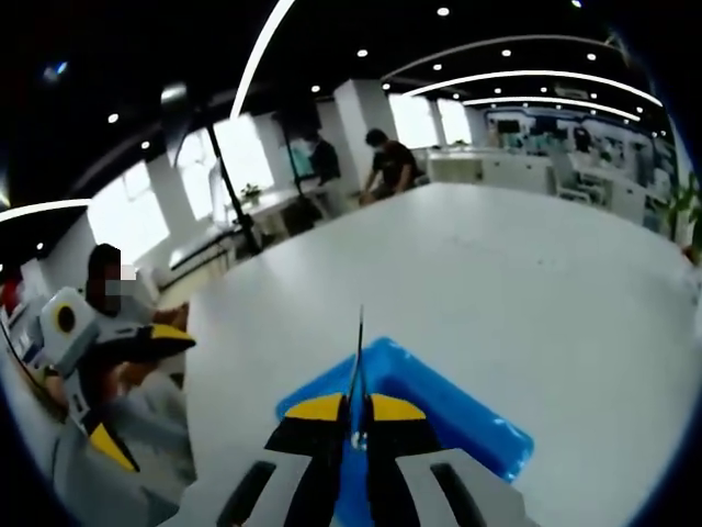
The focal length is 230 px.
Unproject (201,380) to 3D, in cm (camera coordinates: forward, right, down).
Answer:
(28.1, -23.8, 15.5)

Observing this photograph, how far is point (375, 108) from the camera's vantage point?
2.80 m

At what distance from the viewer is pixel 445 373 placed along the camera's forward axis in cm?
21.7

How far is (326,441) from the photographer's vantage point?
0.204 ft

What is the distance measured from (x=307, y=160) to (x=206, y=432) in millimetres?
1901

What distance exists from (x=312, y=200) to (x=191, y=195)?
8.037 feet

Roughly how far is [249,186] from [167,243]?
74.31 inches

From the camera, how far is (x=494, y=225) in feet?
1.60

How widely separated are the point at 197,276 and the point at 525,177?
4.51 m

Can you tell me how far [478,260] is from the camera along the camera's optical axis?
1.242 ft

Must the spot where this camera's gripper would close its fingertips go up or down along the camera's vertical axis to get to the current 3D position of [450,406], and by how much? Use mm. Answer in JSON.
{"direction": "down", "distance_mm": 40}

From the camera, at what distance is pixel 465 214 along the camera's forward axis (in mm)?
591

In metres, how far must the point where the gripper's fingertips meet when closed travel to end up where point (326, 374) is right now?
0.08

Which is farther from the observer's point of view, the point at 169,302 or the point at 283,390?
the point at 169,302

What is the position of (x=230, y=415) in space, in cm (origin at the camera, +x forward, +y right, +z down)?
(22.2, -15.1, 16.6)

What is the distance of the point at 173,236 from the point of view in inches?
116.43

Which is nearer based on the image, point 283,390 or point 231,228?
point 283,390

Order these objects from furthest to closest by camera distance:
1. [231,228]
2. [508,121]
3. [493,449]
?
[508,121] → [231,228] → [493,449]

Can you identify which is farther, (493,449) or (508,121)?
(508,121)

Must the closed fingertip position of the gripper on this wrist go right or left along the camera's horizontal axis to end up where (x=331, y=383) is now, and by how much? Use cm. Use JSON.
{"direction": "left", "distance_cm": 2.4}

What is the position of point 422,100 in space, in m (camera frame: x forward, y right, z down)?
(3.752, 1.501, -3.916)

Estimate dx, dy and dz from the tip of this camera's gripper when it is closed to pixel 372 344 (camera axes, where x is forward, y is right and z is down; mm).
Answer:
(88, 14, -2)

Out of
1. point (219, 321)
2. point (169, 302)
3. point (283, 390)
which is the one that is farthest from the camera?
point (169, 302)

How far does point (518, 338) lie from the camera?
0.719 feet

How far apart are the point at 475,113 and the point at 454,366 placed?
672.5cm

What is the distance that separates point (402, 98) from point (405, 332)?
5.06m

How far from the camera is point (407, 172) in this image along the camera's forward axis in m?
1.87
